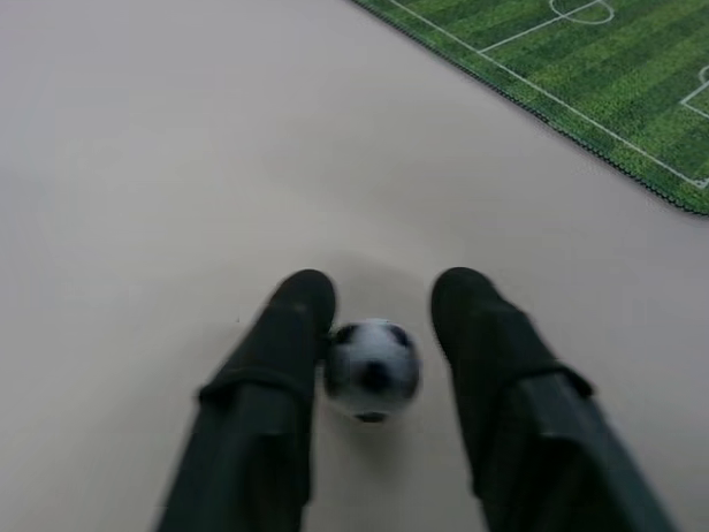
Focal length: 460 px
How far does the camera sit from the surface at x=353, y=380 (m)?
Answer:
about 0.10m
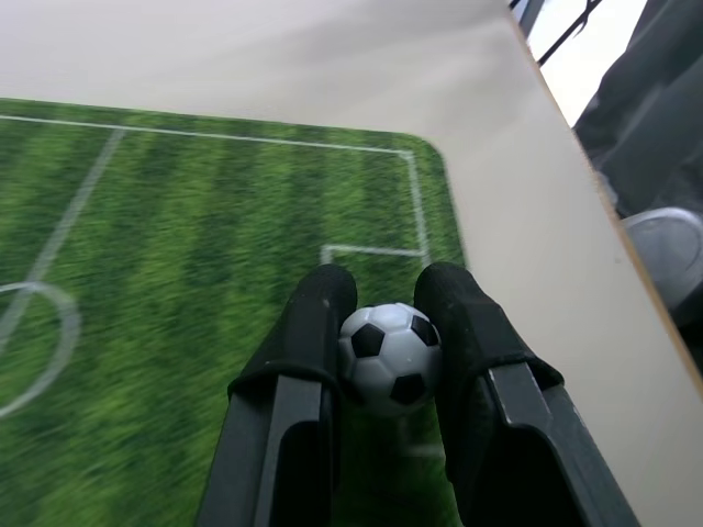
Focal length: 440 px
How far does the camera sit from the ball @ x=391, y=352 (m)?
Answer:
about 0.08m
